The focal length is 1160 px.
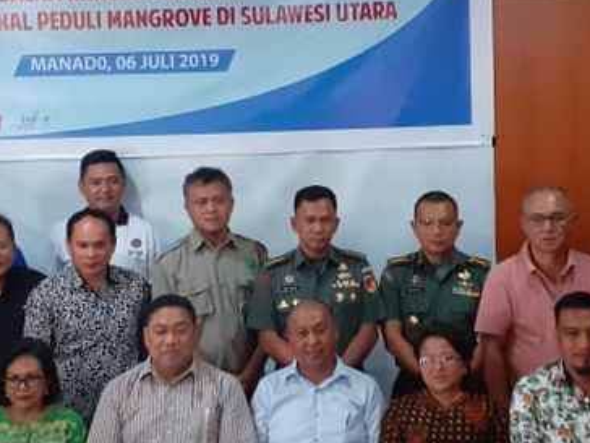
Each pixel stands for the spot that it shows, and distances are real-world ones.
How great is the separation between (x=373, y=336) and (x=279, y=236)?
987 millimetres

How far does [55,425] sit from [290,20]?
2.20 meters

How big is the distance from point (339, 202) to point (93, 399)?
1.60m

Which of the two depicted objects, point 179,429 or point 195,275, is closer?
point 179,429

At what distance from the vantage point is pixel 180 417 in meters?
3.67

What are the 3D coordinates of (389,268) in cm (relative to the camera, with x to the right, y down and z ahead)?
(35, 17, 435)

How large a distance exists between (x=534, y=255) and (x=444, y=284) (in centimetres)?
33

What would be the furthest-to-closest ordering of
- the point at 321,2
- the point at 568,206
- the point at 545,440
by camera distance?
the point at 321,2
the point at 568,206
the point at 545,440

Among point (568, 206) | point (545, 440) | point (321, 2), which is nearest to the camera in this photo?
point (545, 440)

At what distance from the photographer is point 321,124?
16.6 feet

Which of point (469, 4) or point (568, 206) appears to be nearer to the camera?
point (568, 206)

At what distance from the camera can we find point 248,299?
429 centimetres

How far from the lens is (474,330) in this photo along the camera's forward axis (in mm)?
4229

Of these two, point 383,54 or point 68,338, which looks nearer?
point 68,338

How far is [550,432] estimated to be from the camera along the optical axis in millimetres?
3539

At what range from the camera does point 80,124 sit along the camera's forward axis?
4.99 metres

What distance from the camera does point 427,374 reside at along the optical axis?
365 cm

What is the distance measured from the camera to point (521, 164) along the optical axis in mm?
5156

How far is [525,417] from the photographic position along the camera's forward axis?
3.56m

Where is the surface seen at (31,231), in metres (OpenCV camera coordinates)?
(-1.15, 0.04, 5.00)

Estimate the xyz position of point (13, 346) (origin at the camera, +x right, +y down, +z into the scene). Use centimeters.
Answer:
(-96, 43, 391)

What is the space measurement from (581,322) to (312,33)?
80.1 inches

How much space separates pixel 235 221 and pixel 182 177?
30cm
